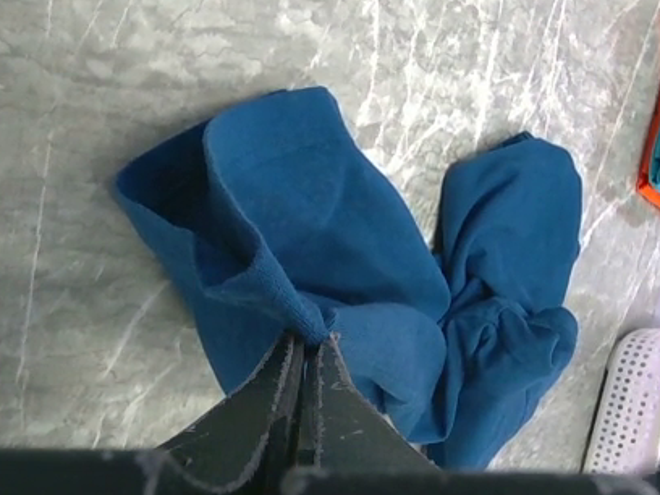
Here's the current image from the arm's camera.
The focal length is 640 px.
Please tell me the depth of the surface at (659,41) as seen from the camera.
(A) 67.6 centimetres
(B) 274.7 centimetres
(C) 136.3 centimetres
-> A
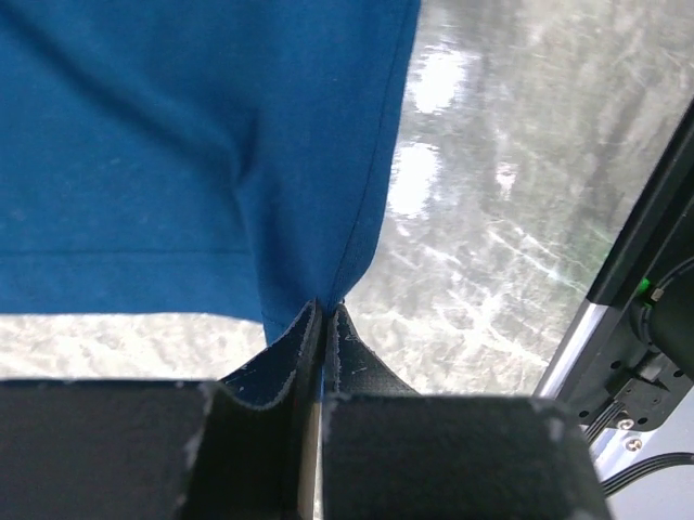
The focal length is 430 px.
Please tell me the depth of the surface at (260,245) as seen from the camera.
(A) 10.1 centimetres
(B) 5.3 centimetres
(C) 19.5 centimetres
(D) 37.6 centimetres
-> C
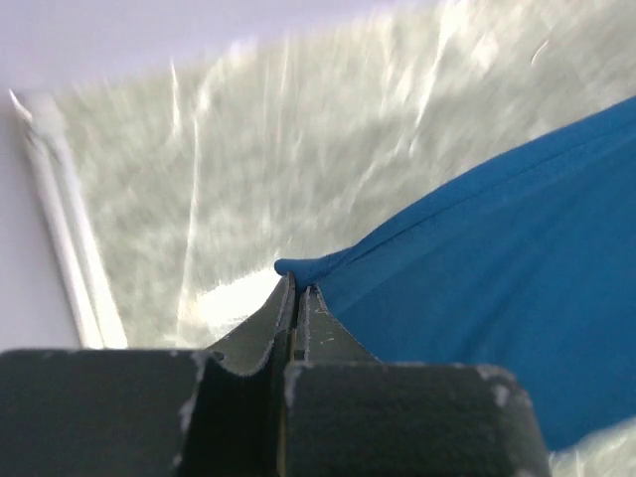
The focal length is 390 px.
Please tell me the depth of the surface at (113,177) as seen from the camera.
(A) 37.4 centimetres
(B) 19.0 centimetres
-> A
